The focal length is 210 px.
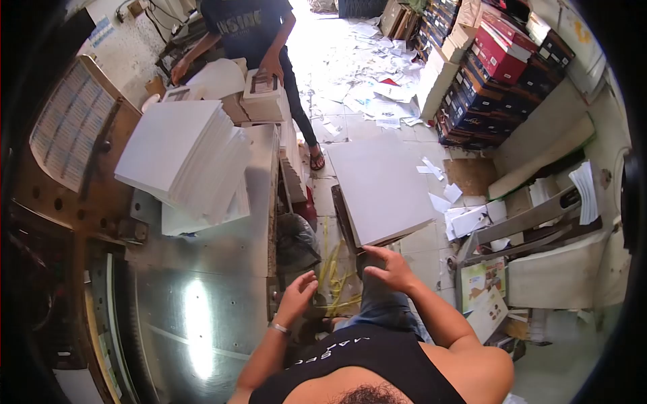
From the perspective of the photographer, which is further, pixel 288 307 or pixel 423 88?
pixel 423 88

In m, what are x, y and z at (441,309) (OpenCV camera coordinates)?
(0.257, 0.223, 0.338)

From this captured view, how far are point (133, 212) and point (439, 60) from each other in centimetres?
170.4

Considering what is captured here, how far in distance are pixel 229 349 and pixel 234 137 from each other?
60.0 centimetres

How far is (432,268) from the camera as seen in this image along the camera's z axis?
115.3cm

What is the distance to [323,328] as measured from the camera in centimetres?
110.2

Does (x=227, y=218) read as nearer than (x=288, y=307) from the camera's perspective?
No

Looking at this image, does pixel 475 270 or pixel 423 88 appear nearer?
pixel 475 270

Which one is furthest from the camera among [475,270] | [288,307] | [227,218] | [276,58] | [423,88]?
[423,88]

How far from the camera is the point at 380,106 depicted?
152.0 cm

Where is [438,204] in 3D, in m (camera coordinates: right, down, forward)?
(0.840, 0.012, 1.288)

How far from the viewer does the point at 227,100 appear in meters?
0.69

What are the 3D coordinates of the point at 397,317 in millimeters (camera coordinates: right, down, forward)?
(215, 312, 472)

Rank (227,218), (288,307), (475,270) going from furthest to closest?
1. (475,270)
2. (227,218)
3. (288,307)

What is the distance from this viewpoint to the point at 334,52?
1.67 meters

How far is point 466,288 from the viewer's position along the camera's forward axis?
0.94 metres

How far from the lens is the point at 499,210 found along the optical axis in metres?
1.07

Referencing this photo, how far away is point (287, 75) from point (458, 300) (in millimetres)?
1599

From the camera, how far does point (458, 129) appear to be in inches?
45.30

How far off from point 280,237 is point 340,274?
0.45m

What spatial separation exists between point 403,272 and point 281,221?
0.74m

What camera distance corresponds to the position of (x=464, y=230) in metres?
1.12

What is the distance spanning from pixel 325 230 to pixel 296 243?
29.8cm
